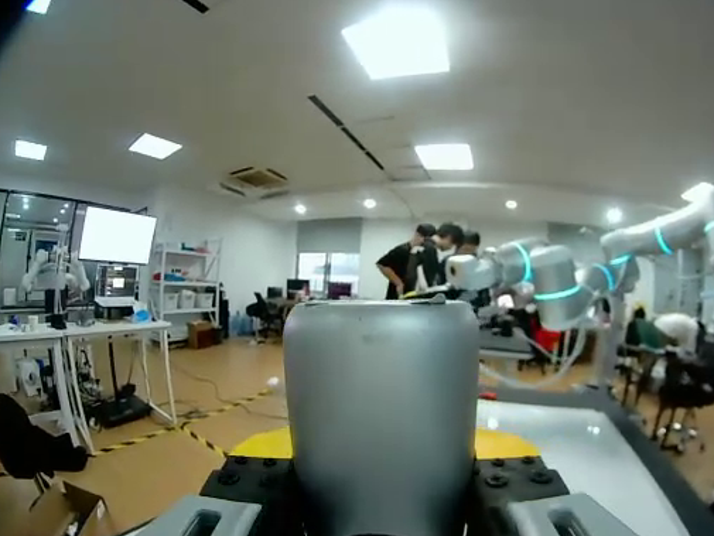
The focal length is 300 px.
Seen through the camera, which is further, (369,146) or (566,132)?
(369,146)

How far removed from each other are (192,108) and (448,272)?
291.4cm

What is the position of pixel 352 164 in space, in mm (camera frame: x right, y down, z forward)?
(-76, -1343, 3738)

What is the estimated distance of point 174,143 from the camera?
2.876 metres

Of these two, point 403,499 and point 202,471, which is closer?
point 403,499

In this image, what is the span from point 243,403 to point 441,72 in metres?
3.072

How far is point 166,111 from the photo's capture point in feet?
7.293

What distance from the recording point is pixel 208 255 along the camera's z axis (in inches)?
180.38

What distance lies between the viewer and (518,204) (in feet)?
13.243

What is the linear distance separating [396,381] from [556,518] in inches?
2.13

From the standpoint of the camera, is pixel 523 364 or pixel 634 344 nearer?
pixel 634 344

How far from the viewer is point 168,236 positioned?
4109 millimetres

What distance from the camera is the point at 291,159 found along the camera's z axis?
3578mm

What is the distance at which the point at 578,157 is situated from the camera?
2.447 metres

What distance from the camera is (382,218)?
5444mm

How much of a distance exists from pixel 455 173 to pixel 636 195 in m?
2.667

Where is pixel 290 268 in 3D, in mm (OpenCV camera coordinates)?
(-1381, -15, 6135)

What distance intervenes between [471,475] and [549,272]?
1.866 ft

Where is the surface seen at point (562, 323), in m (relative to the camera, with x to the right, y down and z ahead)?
(0.418, 0.105, 0.503)

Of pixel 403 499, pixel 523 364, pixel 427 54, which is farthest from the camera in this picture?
pixel 523 364

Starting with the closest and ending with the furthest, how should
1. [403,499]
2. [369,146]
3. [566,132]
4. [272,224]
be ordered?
[403,499], [566,132], [369,146], [272,224]

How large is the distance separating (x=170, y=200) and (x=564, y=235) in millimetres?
6498

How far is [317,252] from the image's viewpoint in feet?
18.897
